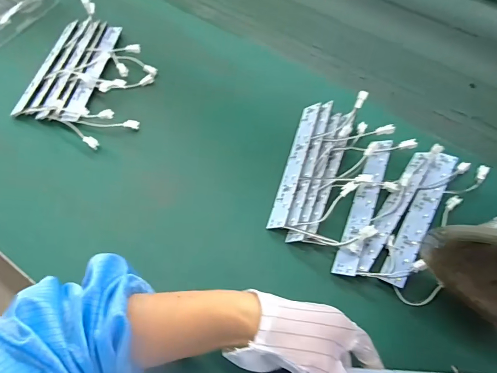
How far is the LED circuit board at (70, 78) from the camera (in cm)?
49.1
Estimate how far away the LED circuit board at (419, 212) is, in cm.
39.5
